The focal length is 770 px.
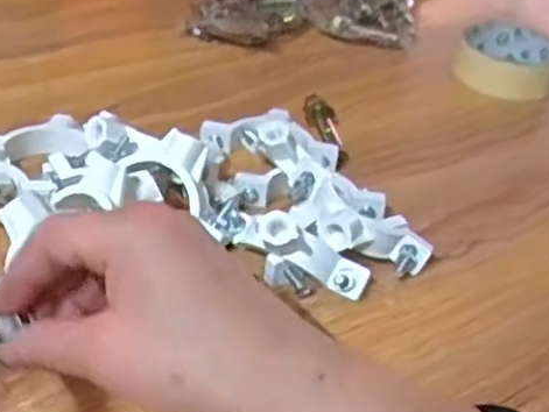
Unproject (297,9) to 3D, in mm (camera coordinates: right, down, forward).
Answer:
(21, -175, 689)

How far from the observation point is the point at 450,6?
36.80 inches

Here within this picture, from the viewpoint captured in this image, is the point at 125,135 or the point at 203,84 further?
the point at 203,84

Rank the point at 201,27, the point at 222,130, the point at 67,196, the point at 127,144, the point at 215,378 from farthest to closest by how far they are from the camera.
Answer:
the point at 201,27, the point at 222,130, the point at 127,144, the point at 67,196, the point at 215,378

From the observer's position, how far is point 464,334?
396mm

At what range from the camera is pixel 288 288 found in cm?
40.1

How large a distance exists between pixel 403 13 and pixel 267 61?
16.2cm

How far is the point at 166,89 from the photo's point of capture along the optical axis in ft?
1.87

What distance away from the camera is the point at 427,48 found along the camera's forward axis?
3.201 feet

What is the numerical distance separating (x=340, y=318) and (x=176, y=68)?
28.0 cm

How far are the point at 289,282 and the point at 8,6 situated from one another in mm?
437

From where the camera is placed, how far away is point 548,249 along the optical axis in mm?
475

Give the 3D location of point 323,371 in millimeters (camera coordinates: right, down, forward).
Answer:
(15, 51, 241)

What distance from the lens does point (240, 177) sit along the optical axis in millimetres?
459

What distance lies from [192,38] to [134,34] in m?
0.05

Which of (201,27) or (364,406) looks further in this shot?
(201,27)

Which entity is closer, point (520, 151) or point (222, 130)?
point (222, 130)

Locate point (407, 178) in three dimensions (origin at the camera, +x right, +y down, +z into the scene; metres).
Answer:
(0.088, -0.018, 0.515)

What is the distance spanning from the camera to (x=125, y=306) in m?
0.25

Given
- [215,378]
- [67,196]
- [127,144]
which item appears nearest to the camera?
[215,378]

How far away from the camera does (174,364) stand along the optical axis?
0.24m

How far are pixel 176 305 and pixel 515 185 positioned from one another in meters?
0.34

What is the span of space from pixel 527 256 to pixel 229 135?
0.654 feet
